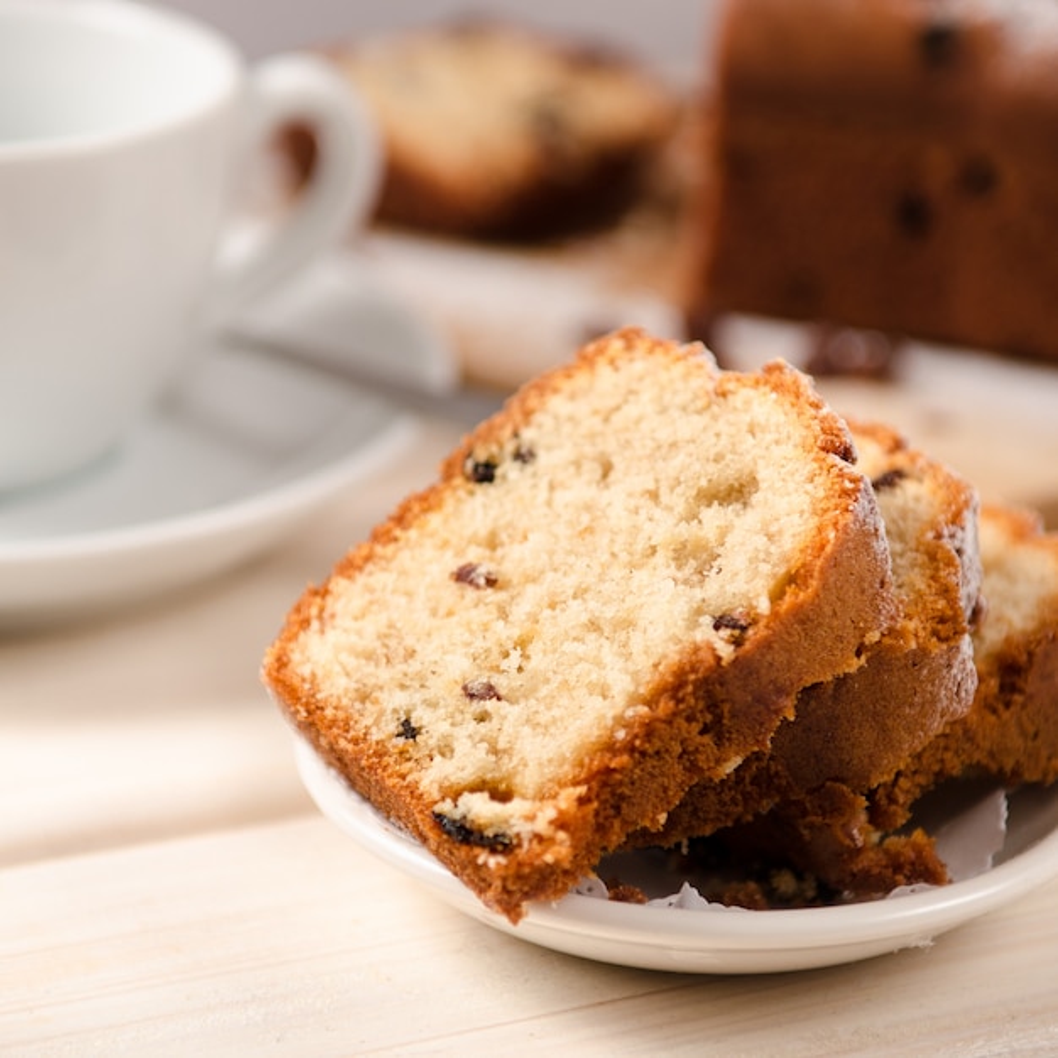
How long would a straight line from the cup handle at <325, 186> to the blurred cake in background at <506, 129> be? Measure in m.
0.121

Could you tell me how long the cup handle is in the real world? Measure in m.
0.049

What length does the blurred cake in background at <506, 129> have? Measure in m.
0.085

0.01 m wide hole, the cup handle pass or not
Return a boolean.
false

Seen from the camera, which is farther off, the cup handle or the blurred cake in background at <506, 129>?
blurred cake in background

